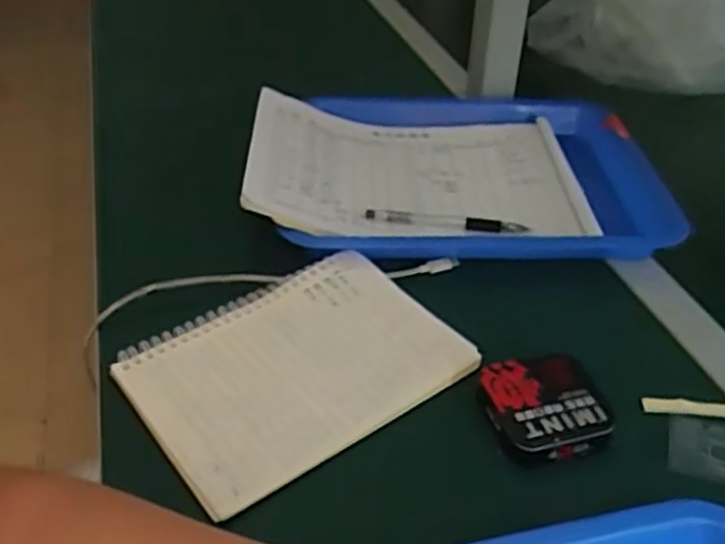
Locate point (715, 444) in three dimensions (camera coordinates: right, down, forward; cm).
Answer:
(21.6, 10.6, 45.3)

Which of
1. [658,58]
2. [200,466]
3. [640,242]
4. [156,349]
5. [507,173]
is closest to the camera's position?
[200,466]

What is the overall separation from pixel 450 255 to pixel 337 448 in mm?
199

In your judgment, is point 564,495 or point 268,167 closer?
point 564,495

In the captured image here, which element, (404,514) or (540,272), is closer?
(404,514)

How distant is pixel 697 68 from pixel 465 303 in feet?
1.616

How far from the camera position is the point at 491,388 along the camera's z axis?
46.4 centimetres

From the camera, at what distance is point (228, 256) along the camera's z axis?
0.567 meters

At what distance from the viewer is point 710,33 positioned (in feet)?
2.683

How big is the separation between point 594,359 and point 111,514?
33.2cm

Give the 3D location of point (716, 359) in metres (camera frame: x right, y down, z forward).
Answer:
(0.241, 0.060, 0.502)

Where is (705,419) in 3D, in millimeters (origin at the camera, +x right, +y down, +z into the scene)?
(218, 94, 471)

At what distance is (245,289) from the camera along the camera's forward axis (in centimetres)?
54.3

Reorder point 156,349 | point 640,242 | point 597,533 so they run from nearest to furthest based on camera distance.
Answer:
point 597,533 → point 156,349 → point 640,242

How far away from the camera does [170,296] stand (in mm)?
538

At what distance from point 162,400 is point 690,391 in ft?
1.119

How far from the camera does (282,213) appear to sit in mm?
565

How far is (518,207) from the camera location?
642 millimetres

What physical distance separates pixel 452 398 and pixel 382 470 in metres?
0.068

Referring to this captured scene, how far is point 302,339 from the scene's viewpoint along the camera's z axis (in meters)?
0.512

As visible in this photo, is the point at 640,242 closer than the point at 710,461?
No

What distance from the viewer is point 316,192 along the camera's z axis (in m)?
0.611

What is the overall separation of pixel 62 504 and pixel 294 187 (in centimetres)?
32.5
